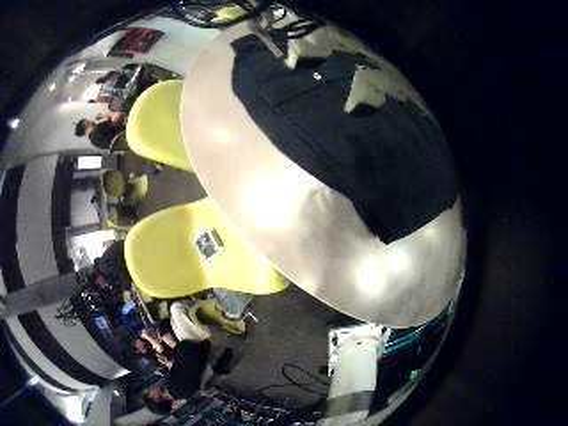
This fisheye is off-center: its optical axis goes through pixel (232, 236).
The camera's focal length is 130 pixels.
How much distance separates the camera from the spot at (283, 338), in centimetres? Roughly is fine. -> Around 107 centimetres.
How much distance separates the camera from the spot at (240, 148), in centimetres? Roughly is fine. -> Around 18 centimetres.
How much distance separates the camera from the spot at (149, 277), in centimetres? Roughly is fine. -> Around 57 centimetres.
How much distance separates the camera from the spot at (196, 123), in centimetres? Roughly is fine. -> Around 22 centimetres.
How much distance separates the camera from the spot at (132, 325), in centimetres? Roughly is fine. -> Around 102 centimetres.
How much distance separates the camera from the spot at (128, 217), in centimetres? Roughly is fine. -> Around 269 centimetres.
